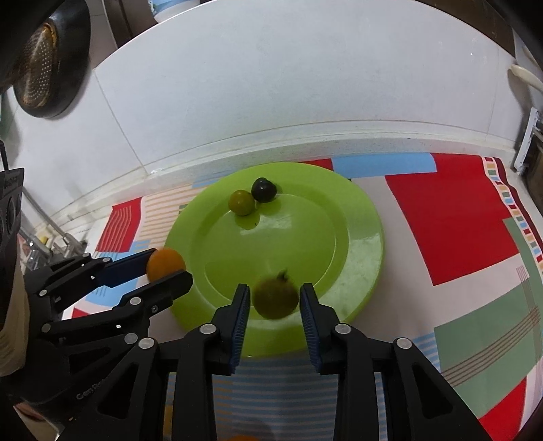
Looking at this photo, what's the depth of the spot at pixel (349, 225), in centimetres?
approx. 18.7 cm

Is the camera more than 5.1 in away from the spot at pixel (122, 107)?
yes

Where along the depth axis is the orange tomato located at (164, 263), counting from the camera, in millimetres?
approx. 140 mm

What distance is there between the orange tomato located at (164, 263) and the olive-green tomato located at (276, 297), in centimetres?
approx. 8.9 cm

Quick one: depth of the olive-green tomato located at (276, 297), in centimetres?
approx. 11.0 cm

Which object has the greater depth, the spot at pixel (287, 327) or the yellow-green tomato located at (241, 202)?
the yellow-green tomato located at (241, 202)

